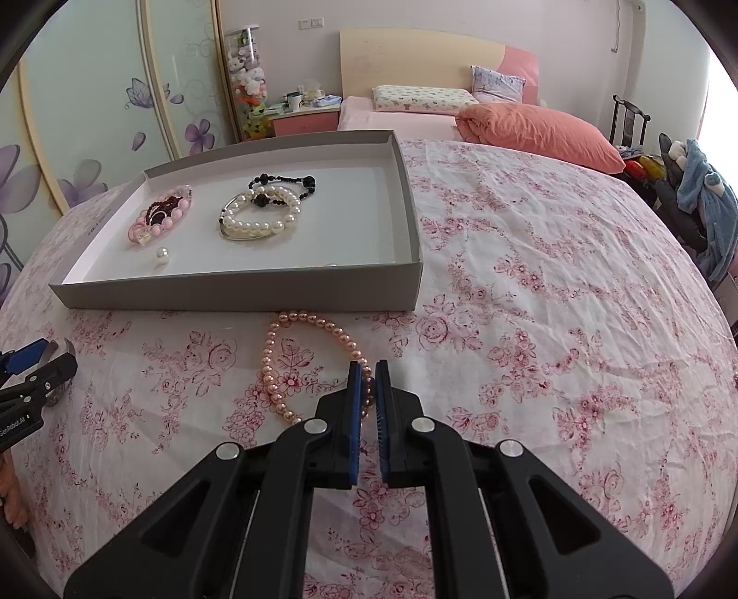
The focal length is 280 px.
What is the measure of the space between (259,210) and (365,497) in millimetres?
218

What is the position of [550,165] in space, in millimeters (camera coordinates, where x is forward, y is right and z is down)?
(304, 253, -187)

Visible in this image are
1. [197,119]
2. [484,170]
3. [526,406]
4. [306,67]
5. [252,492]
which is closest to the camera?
[252,492]

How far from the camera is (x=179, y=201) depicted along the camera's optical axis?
22.3 cm

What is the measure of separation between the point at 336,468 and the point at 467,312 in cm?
11.3

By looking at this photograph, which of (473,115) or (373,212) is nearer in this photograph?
(373,212)

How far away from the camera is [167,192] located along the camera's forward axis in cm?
24.8

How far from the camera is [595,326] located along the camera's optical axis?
139mm

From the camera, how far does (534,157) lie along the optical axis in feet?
1.026

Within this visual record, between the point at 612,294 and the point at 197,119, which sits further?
the point at 197,119

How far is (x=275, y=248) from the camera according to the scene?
0.188 metres

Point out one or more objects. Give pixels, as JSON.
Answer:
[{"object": "peach-pink pearl strand", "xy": [267, 369]}]

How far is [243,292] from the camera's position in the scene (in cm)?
13.7

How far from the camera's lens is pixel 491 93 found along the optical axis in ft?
4.777

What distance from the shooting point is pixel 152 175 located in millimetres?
268

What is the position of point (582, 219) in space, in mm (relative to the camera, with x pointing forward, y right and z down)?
(217, 214, -80)

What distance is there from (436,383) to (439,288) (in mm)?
59

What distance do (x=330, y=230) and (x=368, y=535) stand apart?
18.4 cm
